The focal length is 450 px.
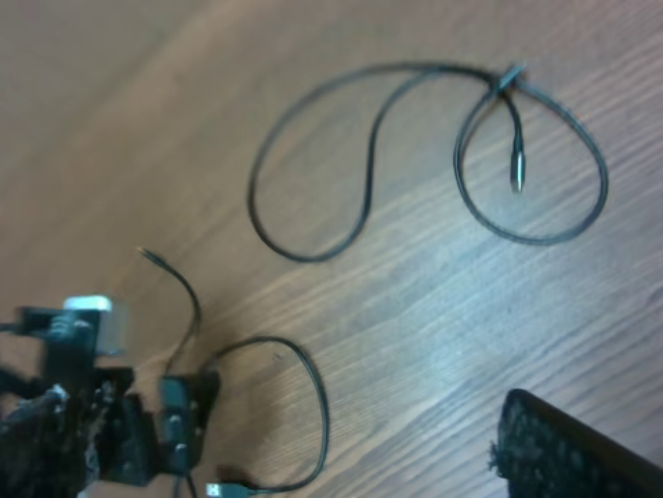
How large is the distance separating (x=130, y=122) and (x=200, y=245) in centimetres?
21.9

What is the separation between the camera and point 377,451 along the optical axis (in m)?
0.381

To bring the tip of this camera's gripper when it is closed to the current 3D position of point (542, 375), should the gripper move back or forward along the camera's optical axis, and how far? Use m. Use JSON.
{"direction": "forward", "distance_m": 0.253}

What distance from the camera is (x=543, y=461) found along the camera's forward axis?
79 mm

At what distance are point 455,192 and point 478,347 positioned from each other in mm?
131

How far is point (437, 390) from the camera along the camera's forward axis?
1.222 ft

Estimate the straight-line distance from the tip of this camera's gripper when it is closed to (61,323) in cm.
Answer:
27.3

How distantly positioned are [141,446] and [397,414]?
0.666ft

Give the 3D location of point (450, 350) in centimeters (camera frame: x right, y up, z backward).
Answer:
(9.7, -8.3, -37.5)

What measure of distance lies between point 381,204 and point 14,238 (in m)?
0.555

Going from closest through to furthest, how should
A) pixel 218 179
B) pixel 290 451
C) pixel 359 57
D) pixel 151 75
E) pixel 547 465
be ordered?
pixel 547 465, pixel 290 451, pixel 359 57, pixel 218 179, pixel 151 75

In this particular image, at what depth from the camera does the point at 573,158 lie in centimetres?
36.6

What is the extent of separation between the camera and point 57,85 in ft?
1.852

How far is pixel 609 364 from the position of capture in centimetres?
33.3

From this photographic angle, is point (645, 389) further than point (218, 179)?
No

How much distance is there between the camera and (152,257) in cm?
51.6

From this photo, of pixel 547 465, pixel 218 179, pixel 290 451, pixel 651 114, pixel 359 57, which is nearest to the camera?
pixel 547 465

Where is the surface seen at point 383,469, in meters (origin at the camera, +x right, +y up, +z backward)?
(0.043, -0.184, -0.377)

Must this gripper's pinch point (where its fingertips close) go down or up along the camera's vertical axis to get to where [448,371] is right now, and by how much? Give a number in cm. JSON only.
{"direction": "down", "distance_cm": 6.5}

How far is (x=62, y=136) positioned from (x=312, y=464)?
1.843 feet

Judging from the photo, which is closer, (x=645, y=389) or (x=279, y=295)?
(x=645, y=389)

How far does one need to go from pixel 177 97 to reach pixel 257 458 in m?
0.427

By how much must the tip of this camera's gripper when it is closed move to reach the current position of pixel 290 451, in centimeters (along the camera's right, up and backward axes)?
(-3.1, -15.2, -31.5)

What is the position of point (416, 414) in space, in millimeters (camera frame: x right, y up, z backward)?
(69, -136, -375)

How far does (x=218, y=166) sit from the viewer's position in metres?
0.502

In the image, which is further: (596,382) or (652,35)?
(652,35)

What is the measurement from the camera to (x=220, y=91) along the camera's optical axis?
20.55 inches
